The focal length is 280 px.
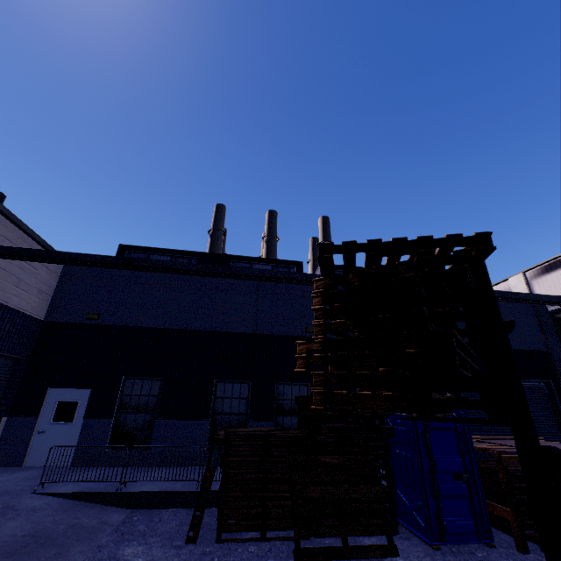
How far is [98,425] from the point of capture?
10234 millimetres

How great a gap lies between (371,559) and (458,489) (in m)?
2.46

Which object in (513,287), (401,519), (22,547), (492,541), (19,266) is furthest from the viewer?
(513,287)

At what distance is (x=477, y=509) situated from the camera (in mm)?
6051

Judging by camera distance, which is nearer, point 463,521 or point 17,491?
point 463,521

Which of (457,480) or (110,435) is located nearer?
(457,480)

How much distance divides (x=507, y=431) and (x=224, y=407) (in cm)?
1269

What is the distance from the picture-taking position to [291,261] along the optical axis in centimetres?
1755

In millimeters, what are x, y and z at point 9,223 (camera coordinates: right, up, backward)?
(-8999, 1905, -9305)

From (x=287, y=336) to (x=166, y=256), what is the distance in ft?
29.5

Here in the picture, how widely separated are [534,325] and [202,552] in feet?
58.8

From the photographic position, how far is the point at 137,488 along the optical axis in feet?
24.7

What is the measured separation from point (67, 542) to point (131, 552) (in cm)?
129

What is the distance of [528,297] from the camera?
25.7ft

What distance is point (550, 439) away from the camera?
42.2 feet

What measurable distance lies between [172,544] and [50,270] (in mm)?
10965

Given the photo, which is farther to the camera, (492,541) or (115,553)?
(492,541)

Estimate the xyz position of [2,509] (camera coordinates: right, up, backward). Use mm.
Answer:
(-5938, -4890, -5984)

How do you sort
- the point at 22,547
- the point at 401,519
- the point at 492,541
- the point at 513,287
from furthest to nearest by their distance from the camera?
the point at 513,287, the point at 401,519, the point at 492,541, the point at 22,547

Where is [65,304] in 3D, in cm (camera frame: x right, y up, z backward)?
(-896, -100, -1168)

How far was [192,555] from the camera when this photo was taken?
16.9 feet

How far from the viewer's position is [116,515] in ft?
21.9

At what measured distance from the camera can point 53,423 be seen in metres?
10.1
